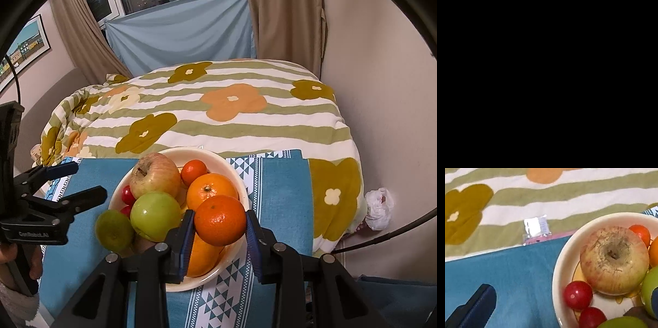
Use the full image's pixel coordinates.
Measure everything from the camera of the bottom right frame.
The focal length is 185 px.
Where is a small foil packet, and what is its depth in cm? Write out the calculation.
Pixel: (536, 225)
Edge pixels: (525, 230), (548, 225)
Span in pixels = √((548 − 525)² + (230 − 225)²) = 24 px
Physical span ≈ 6.2 cm
Depth = focal length × physical span ÷ span in pixels = 185 × 6.2 ÷ 24 = 47.8 cm
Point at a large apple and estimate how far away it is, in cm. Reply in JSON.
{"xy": [613, 258], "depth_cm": 16.6}
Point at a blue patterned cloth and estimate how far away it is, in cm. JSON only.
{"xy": [516, 320], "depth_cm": 18.5}
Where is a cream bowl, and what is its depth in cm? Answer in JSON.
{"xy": [564, 260], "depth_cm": 19.5}
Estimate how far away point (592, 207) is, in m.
0.534
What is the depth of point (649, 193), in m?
0.567
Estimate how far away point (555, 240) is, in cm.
25.6
